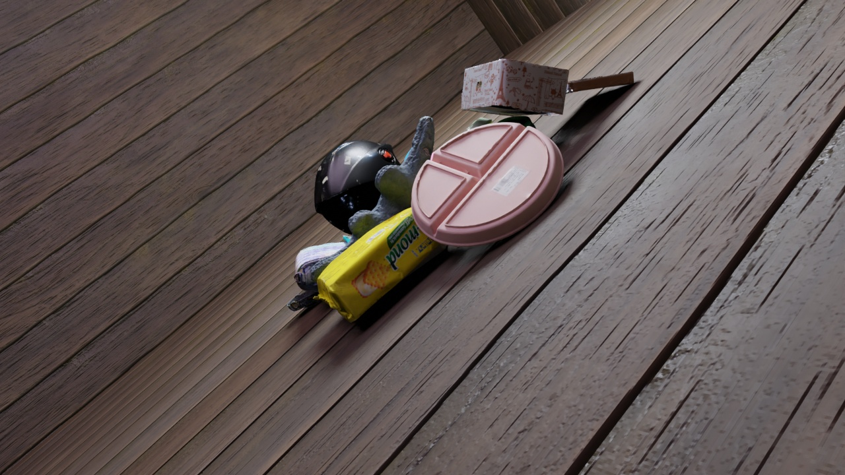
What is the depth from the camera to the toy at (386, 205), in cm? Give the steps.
Edges: (433, 126), (301, 287)
True size across the line of sight ≈ 37.1 cm
Size in pixels = √((433 − 301)² + (287 − 126)²) = 208 px
Focal length ≈ 610 px
Distance from the camera = focal length × true size ÷ size in pixels = 610 × 37.1 ÷ 208 = 108.8 cm
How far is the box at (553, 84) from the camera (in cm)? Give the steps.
Edges: (470, 67), (630, 84)
True size across the line of sight ≈ 28.9 cm
Size in pixels = √((630 − 470)² + (84 − 67)²) = 161 px
Distance from the camera = focal length × true size ÷ size in pixels = 610 × 28.9 ÷ 161 = 109.5 cm
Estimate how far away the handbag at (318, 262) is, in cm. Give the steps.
Edges: (341, 241), (305, 290)
True size across the line of sight ≈ 12.3 cm
Size in pixels = √((341 − 305)² + (290 − 241)²) = 61 px
Distance from the camera = focal length × true size ÷ size in pixels = 610 × 12.3 ÷ 61 = 123.0 cm
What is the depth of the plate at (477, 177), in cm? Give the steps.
Edges: (413, 185), (560, 184)
True size across the line of sight ≈ 21.1 cm
Size in pixels = √((560 − 413)² + (185 − 184)²) = 147 px
Distance from the camera = focal length × true size ÷ size in pixels = 610 × 21.1 ÷ 147 = 87.6 cm
